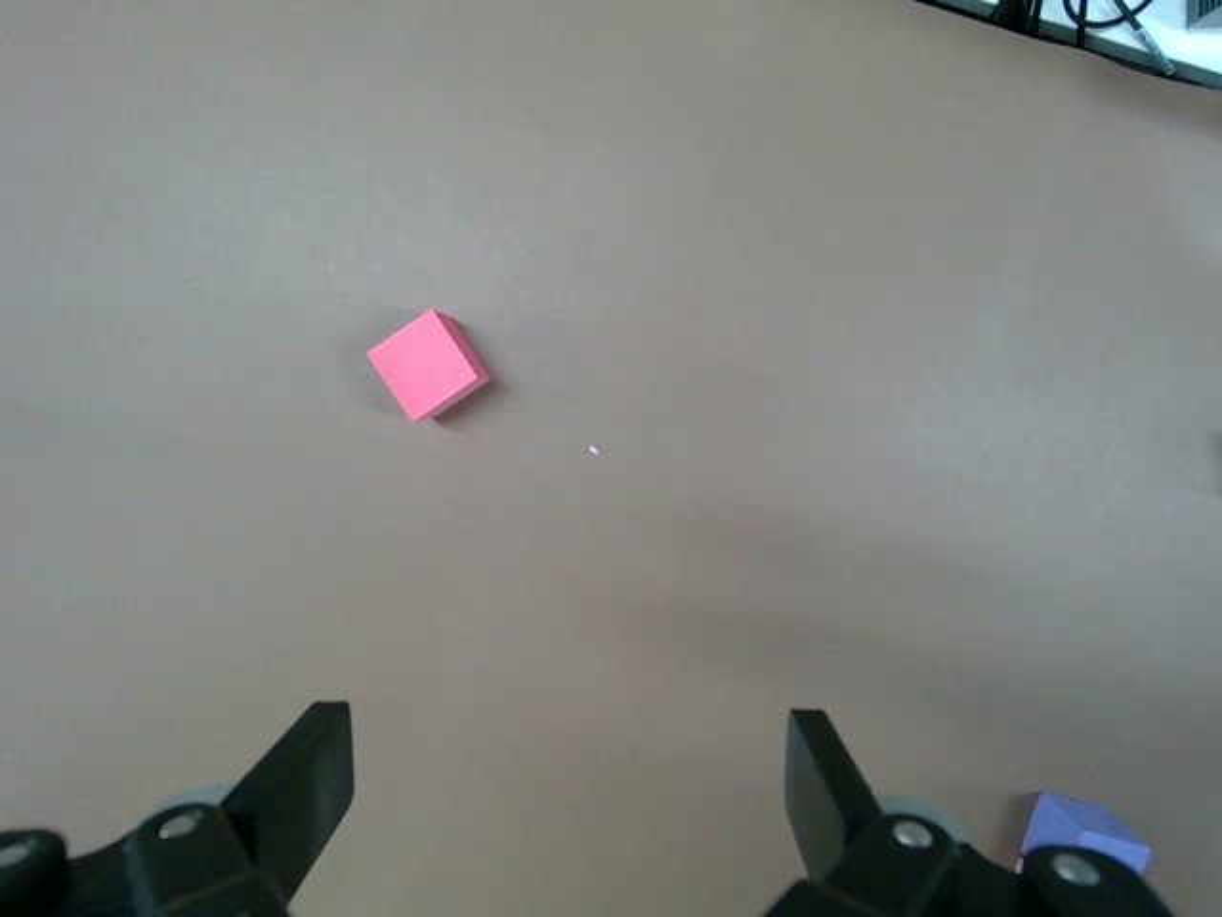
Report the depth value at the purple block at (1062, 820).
That's 61.9 centimeters.
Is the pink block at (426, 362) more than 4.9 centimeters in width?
Yes.
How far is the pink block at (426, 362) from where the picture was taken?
I'd estimate 55.2 centimeters.
